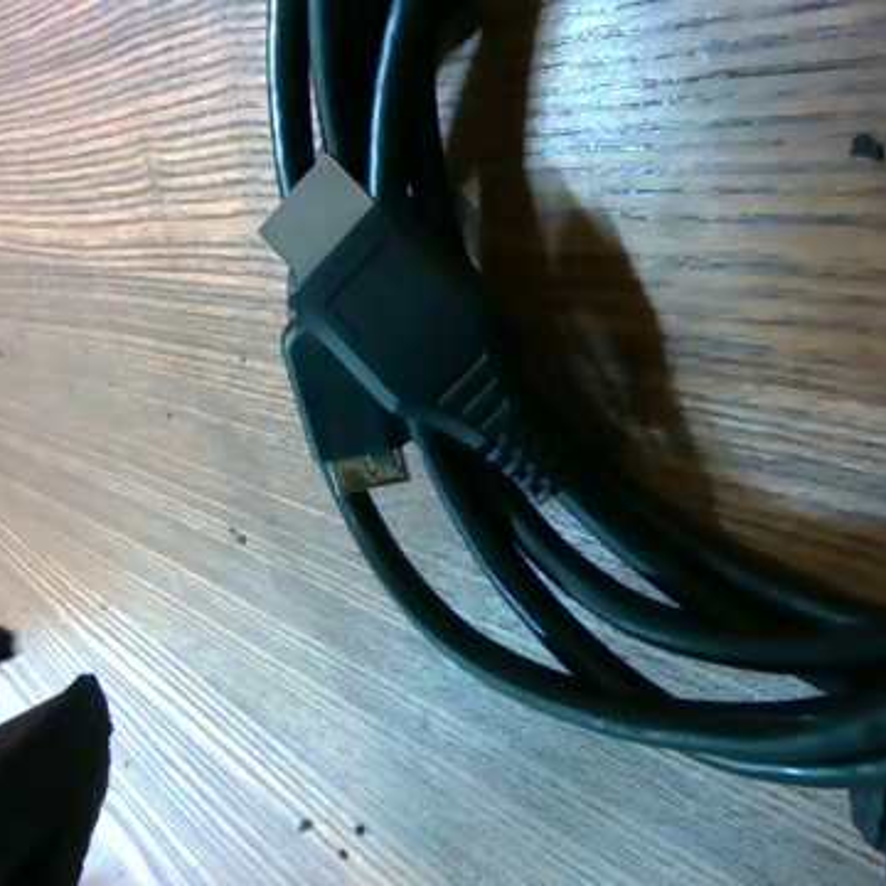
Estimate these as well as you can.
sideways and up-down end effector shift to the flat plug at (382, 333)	14 millimetres left, then 41 millimetres up
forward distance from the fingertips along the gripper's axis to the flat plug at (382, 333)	26 millimetres
